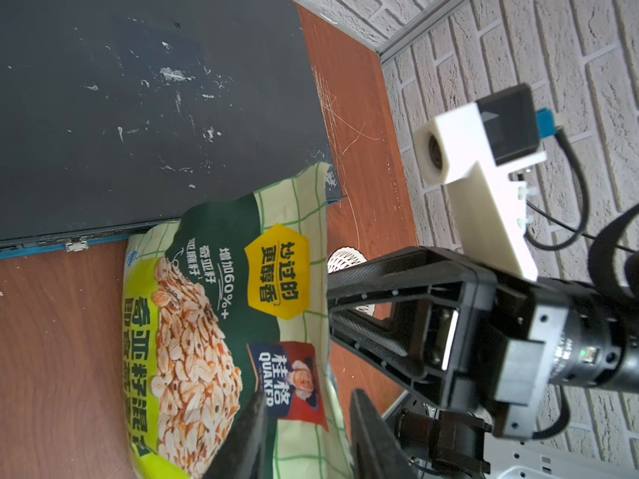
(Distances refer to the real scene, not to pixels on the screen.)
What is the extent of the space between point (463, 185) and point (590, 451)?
2.374ft

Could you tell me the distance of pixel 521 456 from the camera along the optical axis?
350 mm

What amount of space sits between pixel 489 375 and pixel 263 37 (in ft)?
1.368

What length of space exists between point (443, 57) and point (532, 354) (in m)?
0.722

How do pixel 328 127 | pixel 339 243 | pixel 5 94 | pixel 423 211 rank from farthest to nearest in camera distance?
pixel 423 211
pixel 328 127
pixel 339 243
pixel 5 94

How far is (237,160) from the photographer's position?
300mm

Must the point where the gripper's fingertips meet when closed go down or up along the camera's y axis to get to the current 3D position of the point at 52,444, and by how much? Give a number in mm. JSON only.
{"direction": "down", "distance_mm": 91}

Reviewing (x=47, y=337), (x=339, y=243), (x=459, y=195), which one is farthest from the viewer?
(x=339, y=243)

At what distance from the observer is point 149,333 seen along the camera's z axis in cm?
18.4

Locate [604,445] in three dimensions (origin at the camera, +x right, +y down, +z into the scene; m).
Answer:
(0.539, 0.366, 0.516)

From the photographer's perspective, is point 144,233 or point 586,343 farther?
point 144,233

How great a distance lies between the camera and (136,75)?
0.791ft

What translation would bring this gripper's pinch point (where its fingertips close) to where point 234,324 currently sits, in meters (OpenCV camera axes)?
(-0.047, -0.007, 0.059)

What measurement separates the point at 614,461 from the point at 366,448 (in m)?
0.772

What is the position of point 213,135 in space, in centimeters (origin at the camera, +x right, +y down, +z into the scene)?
(-11.3, -10.3, 28.5)

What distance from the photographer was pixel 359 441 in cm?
7.5

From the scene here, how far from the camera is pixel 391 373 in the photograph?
0.146 metres

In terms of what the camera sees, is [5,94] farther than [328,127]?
No

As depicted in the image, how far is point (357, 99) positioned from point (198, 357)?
22.60 inches

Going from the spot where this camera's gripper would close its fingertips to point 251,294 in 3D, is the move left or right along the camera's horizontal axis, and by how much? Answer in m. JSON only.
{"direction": "left", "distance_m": 0.036}

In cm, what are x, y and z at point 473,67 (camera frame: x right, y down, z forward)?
(33.8, -35.2, 61.0)

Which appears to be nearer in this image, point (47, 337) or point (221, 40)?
point (47, 337)

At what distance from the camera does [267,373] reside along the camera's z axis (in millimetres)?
139

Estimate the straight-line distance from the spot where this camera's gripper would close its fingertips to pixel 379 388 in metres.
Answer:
0.436

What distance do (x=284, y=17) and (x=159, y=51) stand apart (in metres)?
0.214

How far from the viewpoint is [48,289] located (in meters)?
0.205

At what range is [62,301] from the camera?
8.24 inches
